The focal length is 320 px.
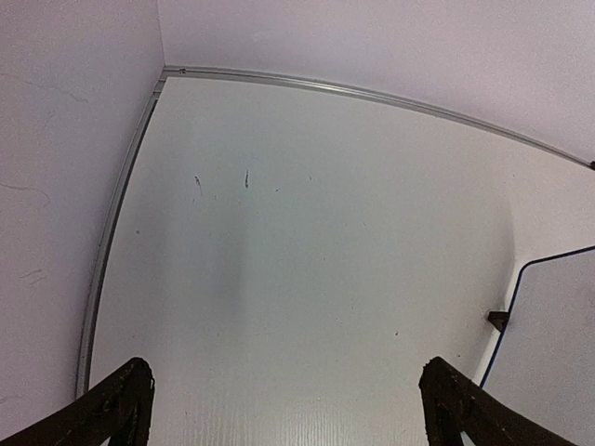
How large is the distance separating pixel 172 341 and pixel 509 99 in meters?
0.713

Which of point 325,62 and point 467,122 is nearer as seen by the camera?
point 325,62

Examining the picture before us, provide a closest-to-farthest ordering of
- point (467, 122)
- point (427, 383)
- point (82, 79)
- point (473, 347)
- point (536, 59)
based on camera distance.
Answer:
point (427, 383) < point (82, 79) < point (473, 347) < point (536, 59) < point (467, 122)

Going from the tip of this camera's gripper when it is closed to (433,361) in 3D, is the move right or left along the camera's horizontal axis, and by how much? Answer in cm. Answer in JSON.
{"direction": "right", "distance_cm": 4.6}

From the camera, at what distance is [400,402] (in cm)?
30.3

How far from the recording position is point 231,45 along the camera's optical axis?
46.6cm

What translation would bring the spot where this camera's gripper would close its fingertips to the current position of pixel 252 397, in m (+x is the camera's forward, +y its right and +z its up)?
(0.195, -0.038, -0.133)

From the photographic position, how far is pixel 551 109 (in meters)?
0.501

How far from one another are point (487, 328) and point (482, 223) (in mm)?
163

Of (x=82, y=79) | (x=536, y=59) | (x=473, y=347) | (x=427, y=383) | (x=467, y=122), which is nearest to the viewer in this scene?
(x=427, y=383)

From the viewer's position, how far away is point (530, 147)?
54.9 cm

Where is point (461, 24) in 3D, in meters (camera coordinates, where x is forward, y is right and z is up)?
(0.391, 0.276, 0.309)

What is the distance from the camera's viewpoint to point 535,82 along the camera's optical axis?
0.455m

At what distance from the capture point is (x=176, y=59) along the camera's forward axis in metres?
0.488

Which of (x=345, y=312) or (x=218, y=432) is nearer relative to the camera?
(x=218, y=432)

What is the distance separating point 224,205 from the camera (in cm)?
37.8

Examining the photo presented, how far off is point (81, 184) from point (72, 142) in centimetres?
4.8

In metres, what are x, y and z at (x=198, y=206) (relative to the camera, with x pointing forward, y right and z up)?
(0.372, -0.110, 0.013)

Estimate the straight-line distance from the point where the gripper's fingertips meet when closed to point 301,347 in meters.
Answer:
0.242

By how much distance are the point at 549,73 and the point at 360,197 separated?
487 millimetres

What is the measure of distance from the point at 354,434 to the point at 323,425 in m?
0.038

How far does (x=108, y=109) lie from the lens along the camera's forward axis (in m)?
0.322

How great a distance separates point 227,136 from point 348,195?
0.606 feet

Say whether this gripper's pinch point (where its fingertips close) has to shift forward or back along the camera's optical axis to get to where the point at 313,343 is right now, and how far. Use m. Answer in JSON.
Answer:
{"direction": "forward", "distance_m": 0.229}

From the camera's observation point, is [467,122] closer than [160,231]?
No

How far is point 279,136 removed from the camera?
1.437 feet

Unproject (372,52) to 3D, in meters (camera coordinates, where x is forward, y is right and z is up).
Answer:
(0.467, 0.138, 0.274)
